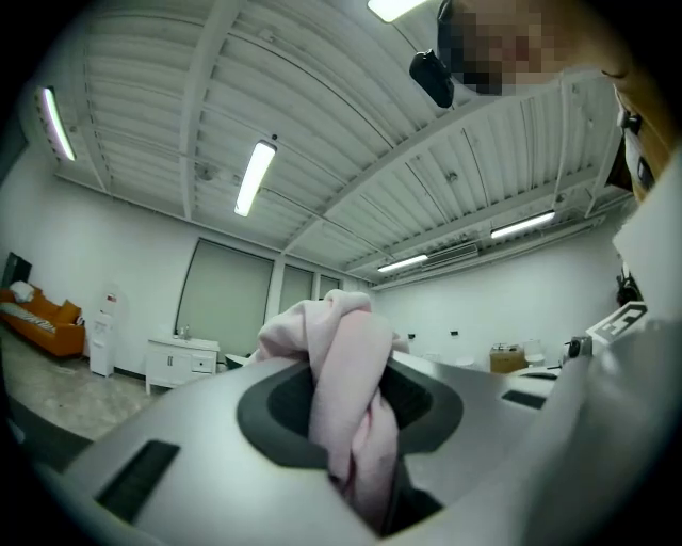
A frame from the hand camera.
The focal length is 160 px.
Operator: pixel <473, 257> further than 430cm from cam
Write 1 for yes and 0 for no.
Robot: 0
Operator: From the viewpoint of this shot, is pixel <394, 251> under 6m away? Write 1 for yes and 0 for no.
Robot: 1
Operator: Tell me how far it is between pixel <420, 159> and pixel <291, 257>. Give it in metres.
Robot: 2.99m.
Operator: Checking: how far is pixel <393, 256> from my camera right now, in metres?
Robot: 3.34m.
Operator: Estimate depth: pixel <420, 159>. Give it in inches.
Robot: 58in.
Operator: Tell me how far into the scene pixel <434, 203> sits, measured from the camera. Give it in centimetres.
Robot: 207cm.
